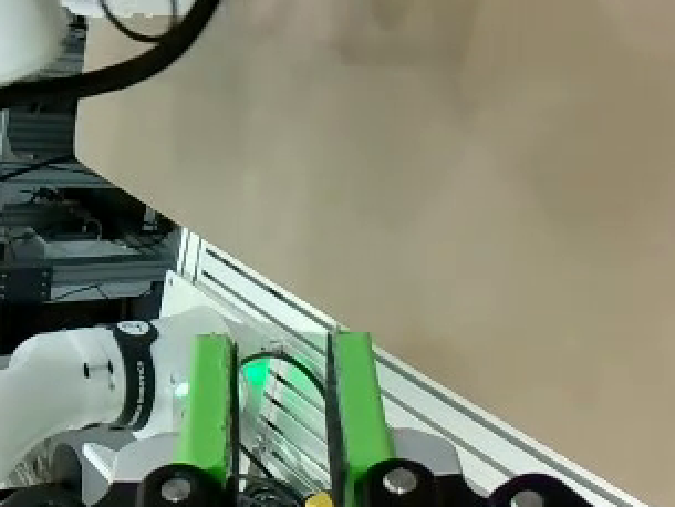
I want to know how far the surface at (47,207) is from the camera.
218.4 cm
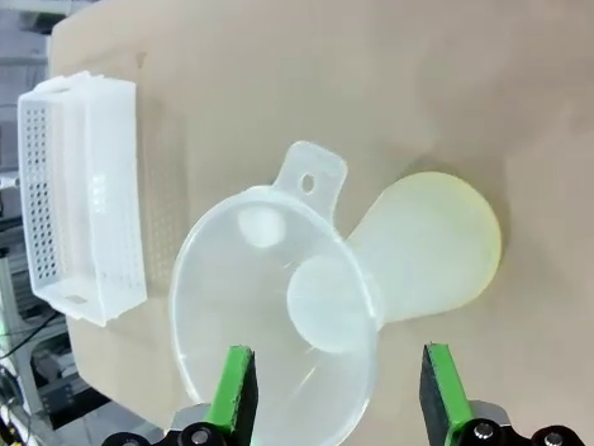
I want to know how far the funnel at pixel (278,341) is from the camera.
21.7 cm
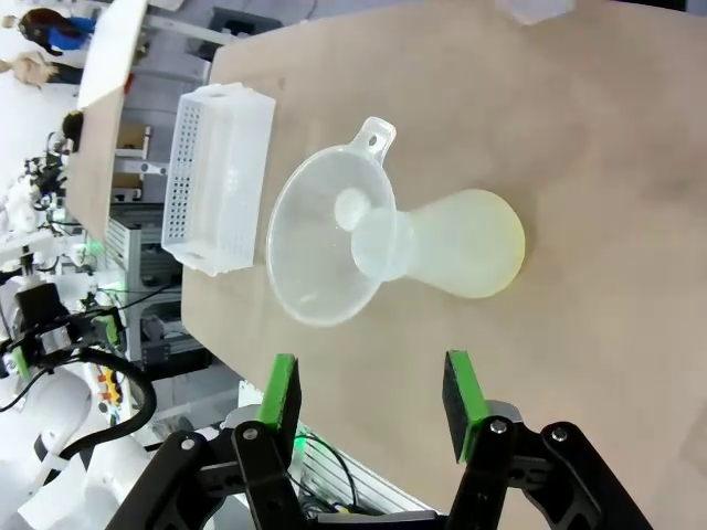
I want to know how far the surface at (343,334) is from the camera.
50.3 cm
